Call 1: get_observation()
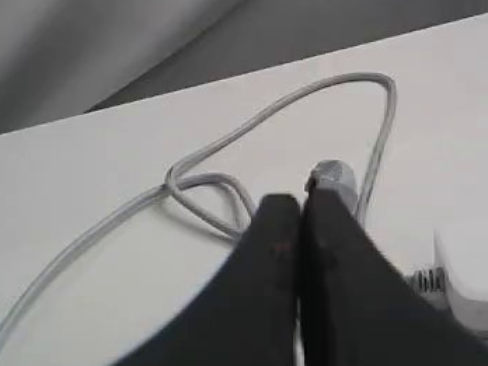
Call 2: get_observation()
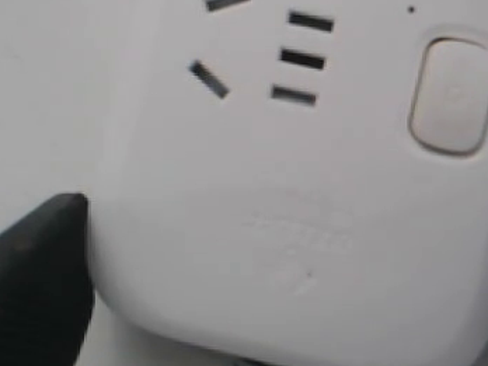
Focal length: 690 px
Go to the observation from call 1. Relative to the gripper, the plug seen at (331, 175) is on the right.
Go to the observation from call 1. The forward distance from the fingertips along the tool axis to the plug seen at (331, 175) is 313 millimetres.
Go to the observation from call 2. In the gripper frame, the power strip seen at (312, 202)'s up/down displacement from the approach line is 17 millimetres up.
